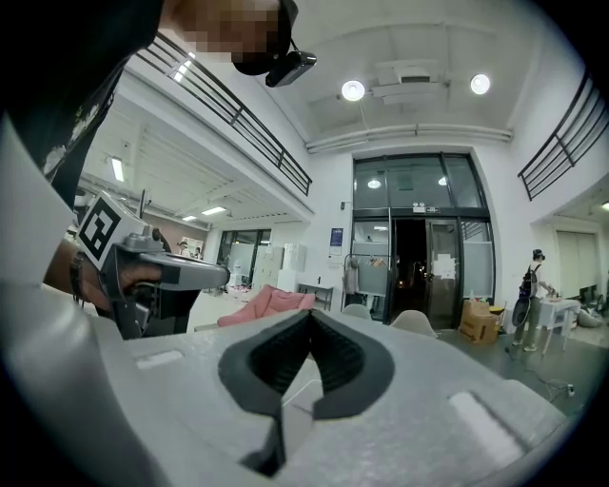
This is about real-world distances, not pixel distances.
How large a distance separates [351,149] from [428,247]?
339.8 cm

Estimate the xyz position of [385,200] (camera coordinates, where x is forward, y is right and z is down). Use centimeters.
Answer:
(339.2, 199.2, -102.8)

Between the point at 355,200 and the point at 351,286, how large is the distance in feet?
7.51

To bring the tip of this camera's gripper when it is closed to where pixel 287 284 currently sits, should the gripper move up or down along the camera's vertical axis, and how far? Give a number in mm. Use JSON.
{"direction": "down", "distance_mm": 991}

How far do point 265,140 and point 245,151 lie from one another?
36.23 inches

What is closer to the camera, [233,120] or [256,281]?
[233,120]

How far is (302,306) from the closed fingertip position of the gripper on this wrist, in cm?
132.9

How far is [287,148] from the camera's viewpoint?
3.36m

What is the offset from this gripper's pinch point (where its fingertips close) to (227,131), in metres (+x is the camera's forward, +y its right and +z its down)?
(1.491, -1.134, -1.587)

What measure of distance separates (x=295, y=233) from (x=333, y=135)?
3559mm

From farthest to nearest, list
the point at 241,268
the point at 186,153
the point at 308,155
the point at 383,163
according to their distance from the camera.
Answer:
the point at 241,268, the point at 308,155, the point at 383,163, the point at 186,153

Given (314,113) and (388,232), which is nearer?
(388,232)

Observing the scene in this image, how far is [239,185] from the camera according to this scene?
254.4cm

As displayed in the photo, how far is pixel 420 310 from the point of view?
254.4 centimetres

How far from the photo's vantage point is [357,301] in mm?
3236

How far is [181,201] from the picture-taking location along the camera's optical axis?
3715 mm

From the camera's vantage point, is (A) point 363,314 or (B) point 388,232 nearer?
(A) point 363,314

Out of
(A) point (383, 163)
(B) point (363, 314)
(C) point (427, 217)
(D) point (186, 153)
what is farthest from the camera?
(A) point (383, 163)

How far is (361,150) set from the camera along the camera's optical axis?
366.2cm

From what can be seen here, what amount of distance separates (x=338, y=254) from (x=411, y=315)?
7.272 ft

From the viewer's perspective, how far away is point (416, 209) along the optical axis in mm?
2926

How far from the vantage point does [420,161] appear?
123.88 inches

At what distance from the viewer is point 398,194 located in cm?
327.7

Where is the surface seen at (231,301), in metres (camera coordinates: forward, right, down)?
(3.813, -2.295, 1.854)

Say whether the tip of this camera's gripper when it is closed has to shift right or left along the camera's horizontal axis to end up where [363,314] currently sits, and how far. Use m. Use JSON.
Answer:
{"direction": "right", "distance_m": 0.602}

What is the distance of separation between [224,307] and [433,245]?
17.574ft

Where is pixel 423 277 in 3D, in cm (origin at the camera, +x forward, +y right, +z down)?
(265.8, 256.8, 83.2)
